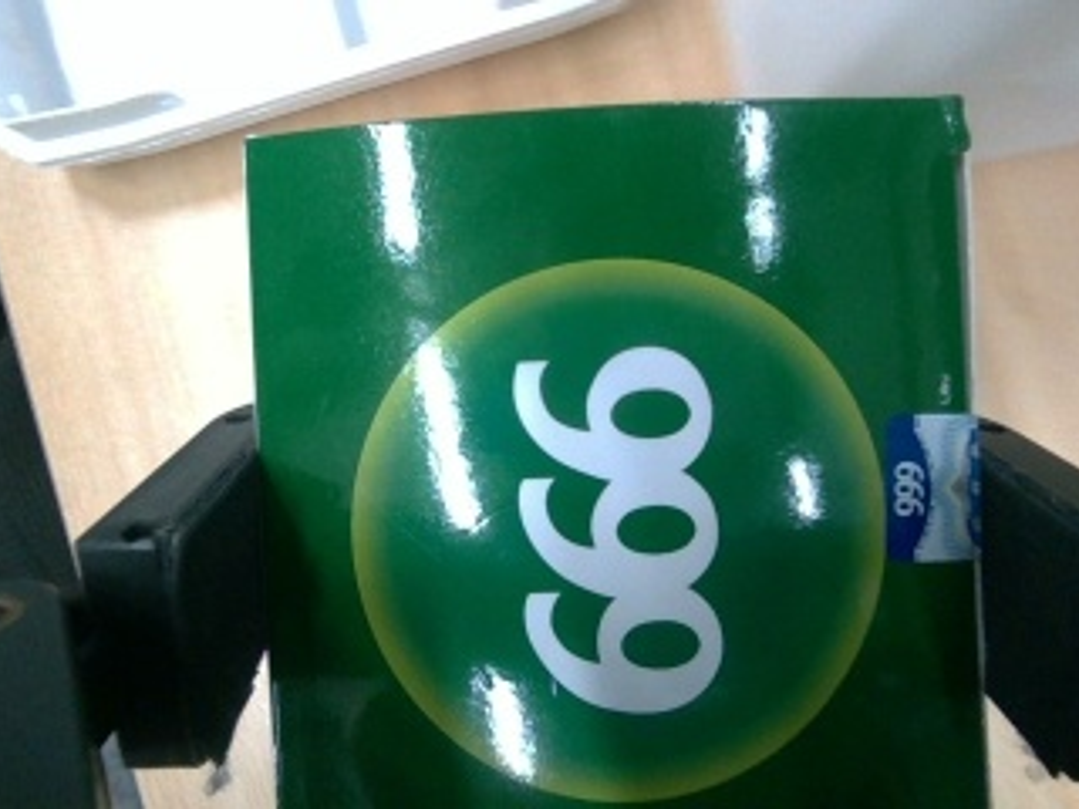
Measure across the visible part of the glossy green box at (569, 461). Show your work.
True span ≈ 6.6 cm
Edge pixels: (267, 471), (883, 452)
Span in the image = sqrt((883 - 267)^2 + (471 - 452)^2) = 616 px
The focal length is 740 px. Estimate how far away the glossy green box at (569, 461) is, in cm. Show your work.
Depth = focal length * true span / span in the image = 740 * 6.6 / 616 = 7.9 cm
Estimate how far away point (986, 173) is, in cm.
19.8
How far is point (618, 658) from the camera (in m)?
0.077
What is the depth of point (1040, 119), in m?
0.195
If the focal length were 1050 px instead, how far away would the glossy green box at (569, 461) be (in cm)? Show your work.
Depth = focal length * true span / span in the image = 1050 * 6.6 / 616 = 11.2 cm
